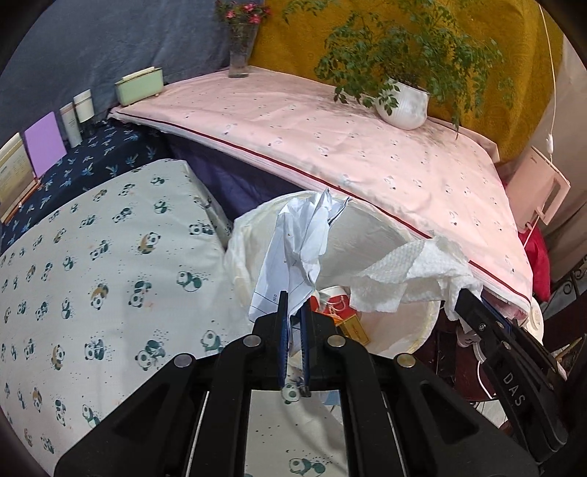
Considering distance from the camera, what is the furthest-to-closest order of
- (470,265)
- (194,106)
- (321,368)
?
(194,106) > (470,265) > (321,368)

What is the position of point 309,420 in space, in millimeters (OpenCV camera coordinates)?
(13, 162, 152)

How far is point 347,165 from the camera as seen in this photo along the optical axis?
345 mm

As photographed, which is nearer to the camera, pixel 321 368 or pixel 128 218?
pixel 321 368

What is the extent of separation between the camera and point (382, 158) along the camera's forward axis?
39.6cm

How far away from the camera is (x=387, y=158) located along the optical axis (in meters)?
0.400

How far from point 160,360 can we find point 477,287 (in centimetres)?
28.3

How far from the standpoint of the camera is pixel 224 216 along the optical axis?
1.960 feet

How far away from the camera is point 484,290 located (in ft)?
0.829

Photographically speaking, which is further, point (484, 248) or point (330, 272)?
point (330, 272)

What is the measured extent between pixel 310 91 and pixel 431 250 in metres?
0.756

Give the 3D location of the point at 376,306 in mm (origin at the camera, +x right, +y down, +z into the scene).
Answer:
(64, 53, 163)

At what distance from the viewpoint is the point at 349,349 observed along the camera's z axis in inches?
2.80

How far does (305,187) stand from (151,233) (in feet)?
0.790

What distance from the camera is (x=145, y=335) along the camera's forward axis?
181 mm

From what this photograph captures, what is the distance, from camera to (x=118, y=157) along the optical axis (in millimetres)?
508

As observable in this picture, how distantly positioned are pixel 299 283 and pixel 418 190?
327mm

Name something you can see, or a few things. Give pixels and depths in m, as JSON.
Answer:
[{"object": "white plant pot", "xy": [404, 105], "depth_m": 0.477}, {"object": "white paper towel", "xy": [407, 272], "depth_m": 0.129}, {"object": "pink cloth", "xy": [330, 147], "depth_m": 0.389}, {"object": "trash bin", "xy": [382, 235], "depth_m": 0.322}, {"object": "panda-print cloth", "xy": [110, 264], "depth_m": 0.224}, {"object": "flower vase", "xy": [240, 48], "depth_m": 0.724}]
